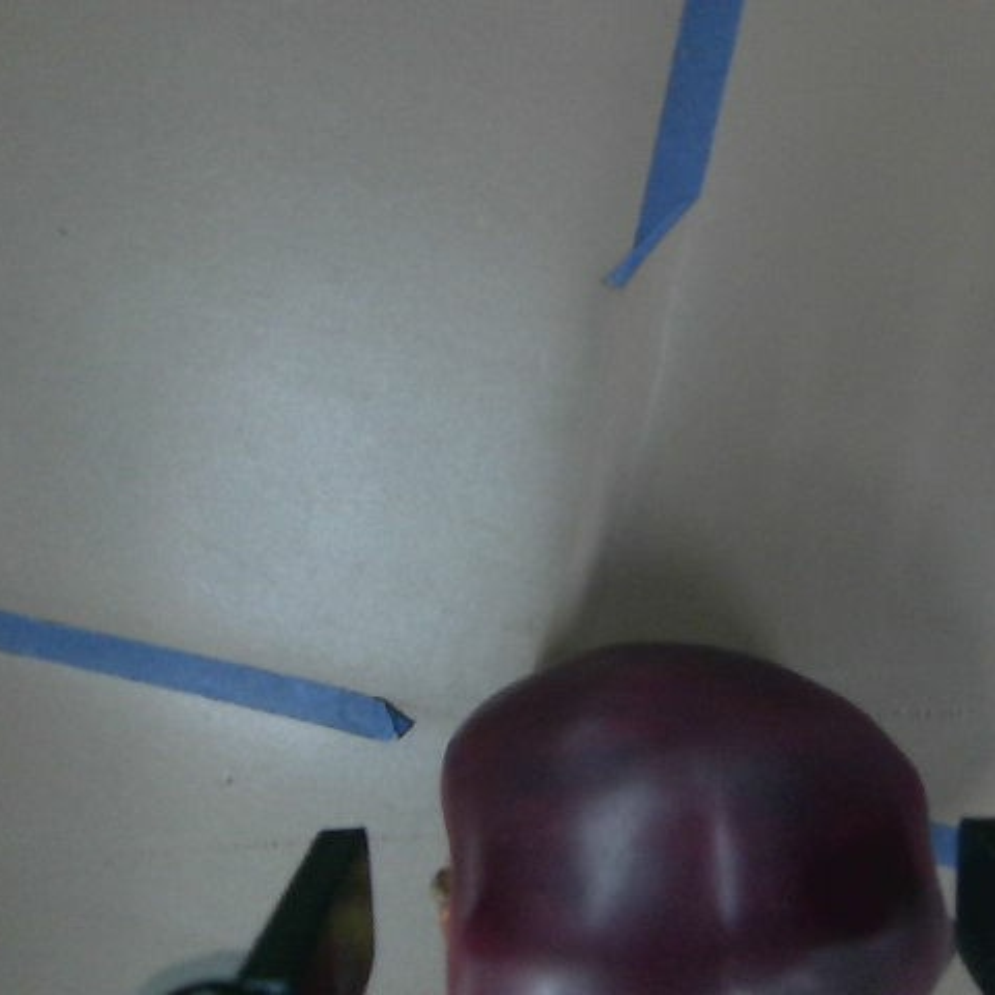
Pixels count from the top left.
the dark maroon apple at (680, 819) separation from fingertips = 2.1 cm
